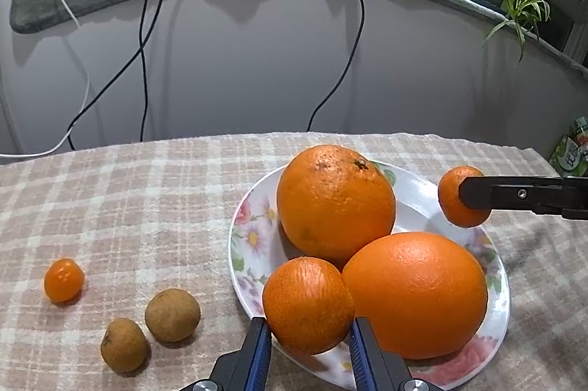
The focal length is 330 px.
| distance from camera to the floral white plate | 0.239m |
| the mandarin aperture needed | 0.030m |
| the checked pink cloth vs the small kumquat closest | the small kumquat |
